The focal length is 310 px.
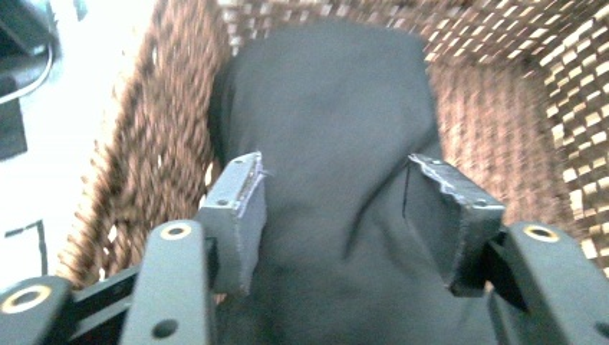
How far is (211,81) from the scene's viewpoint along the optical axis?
0.200 m

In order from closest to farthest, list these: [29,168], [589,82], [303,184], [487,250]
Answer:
[487,250]
[303,184]
[589,82]
[29,168]

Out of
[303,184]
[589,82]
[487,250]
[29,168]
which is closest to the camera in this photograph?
[487,250]

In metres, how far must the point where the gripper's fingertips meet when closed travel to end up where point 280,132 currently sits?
0.052

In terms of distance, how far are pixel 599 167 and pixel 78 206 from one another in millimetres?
288

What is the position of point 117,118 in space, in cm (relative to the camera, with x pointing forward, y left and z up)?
(10.3, 6.2, 1.8)

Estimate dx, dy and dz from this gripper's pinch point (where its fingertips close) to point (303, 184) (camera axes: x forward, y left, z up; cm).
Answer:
(3.5, 1.0, -0.4)

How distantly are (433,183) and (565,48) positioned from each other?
0.234 m

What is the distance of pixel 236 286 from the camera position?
3.07 inches

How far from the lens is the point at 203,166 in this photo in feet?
0.656

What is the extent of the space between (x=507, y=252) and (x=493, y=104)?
230 millimetres

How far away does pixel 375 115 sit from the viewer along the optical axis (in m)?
0.165

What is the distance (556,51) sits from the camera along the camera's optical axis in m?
0.239

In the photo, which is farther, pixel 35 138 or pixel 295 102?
pixel 35 138

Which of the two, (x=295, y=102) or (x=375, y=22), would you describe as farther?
(x=375, y=22)

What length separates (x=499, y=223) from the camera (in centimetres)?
7.1

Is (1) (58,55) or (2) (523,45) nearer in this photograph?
(2) (523,45)

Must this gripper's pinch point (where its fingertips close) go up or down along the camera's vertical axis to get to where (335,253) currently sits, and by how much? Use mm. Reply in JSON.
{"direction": "down", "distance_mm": 34}

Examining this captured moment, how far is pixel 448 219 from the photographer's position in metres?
0.078

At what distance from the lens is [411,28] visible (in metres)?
0.226

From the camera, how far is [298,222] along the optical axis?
140mm

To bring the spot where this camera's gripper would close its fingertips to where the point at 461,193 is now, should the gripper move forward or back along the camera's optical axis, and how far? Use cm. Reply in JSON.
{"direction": "back", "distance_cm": 3.4}

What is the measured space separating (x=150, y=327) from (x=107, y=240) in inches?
2.68

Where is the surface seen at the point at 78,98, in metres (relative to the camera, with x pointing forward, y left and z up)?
(0.978, 0.717, 0.235)

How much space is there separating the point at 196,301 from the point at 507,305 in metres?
0.062

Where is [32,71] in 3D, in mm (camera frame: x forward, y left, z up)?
(1000, 880, 328)

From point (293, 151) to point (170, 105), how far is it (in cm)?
6.1
